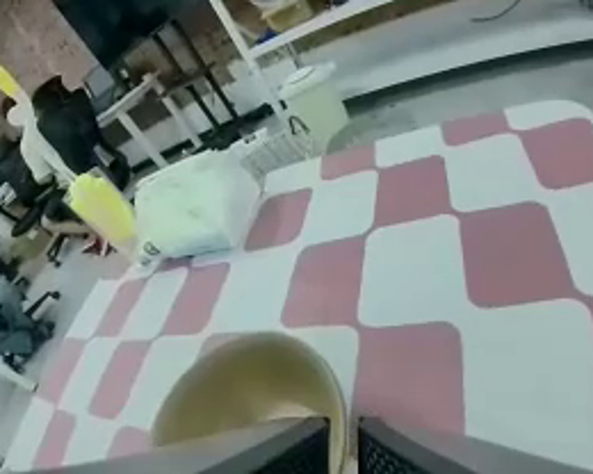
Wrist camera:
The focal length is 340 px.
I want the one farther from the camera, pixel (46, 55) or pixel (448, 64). pixel (46, 55)
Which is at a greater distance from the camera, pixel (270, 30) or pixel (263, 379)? pixel (270, 30)
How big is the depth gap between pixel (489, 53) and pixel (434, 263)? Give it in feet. 4.1 feet
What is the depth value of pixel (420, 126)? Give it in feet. 5.3 feet
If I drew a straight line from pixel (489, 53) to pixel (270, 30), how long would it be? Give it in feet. 3.9 feet
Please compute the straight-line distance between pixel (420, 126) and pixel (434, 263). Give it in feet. 5.2 feet
